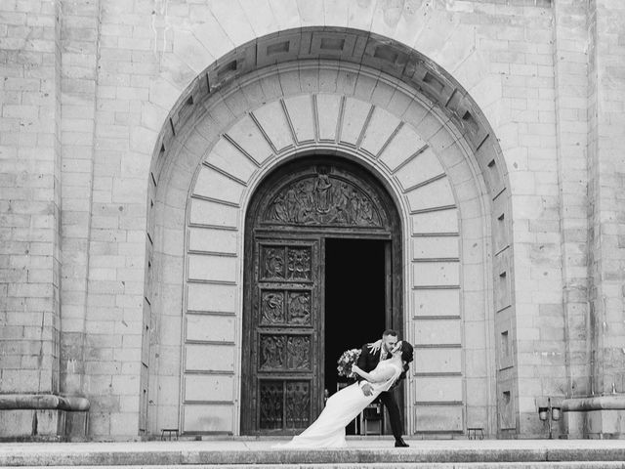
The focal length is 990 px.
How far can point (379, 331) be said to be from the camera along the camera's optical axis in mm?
28609

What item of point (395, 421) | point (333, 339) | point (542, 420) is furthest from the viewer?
point (333, 339)

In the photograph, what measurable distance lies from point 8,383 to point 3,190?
3.44 m

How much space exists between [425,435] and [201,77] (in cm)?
838

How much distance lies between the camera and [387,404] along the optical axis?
50.1 ft

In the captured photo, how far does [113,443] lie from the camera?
1677 centimetres

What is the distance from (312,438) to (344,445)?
534mm

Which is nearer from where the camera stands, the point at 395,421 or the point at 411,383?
the point at 395,421

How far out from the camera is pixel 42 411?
54.4 ft

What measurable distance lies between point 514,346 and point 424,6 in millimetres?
7085

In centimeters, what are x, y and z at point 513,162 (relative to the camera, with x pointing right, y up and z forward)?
(403, 144, 1988)

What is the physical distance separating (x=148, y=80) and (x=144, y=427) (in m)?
6.59

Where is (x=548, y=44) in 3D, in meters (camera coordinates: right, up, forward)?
(4.86, 3.91, 20.39)

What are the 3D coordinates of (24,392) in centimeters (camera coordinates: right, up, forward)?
(-489, -268, 1683)

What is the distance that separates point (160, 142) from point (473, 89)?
635 centimetres

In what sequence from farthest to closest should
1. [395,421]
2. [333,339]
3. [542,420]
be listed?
[333,339]
[542,420]
[395,421]

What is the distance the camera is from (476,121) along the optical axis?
20531mm

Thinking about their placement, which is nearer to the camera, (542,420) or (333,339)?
(542,420)

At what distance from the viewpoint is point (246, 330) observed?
20.5m

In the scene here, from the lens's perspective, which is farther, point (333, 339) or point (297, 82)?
point (333, 339)

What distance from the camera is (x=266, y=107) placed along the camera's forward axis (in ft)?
68.5

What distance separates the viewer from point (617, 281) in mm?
18891

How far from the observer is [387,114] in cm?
2123
